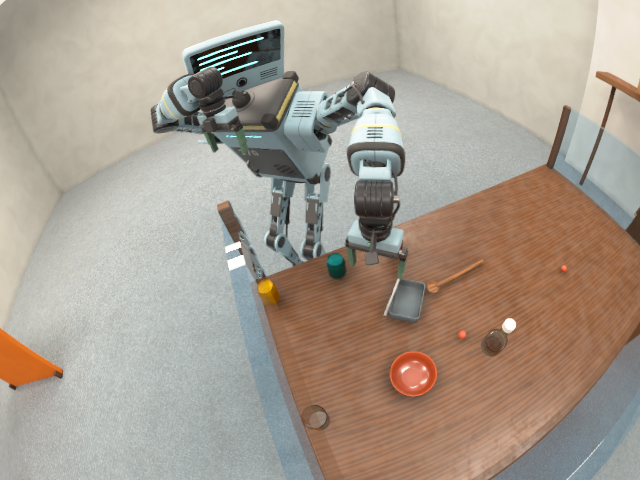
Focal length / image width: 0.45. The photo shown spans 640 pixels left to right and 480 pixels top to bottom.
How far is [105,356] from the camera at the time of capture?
1.664 meters

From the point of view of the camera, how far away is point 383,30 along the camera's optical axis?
4302 millimetres

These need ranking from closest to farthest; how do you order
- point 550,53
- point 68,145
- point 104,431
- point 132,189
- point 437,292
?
point 437,292
point 104,431
point 550,53
point 132,189
point 68,145

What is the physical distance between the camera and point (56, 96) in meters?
2.925

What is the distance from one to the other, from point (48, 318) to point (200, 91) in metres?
3.111

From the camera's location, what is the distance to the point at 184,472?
43.78 inches

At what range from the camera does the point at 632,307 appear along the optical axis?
0.511 meters

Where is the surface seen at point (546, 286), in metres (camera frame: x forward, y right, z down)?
(0.655, 0.661, 0.136)

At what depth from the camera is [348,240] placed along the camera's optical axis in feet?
2.105

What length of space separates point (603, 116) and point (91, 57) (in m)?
6.679

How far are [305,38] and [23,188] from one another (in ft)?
17.754

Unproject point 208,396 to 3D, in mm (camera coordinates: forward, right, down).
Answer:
(1435, -653, 917)

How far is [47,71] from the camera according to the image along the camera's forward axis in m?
2.573

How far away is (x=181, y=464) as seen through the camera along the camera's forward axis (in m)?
1.145

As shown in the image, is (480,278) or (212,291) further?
(212,291)

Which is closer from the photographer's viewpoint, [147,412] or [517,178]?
[517,178]

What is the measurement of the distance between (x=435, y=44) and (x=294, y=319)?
4.922 metres

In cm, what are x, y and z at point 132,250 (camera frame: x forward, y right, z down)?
(243.1, -184.5, 10.3)

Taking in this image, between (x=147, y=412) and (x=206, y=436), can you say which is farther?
(x=147, y=412)

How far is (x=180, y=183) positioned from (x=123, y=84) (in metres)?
2.400

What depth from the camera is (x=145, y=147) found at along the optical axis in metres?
4.285

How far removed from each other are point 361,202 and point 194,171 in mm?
3245

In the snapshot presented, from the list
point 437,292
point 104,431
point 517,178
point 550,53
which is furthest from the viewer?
point 550,53
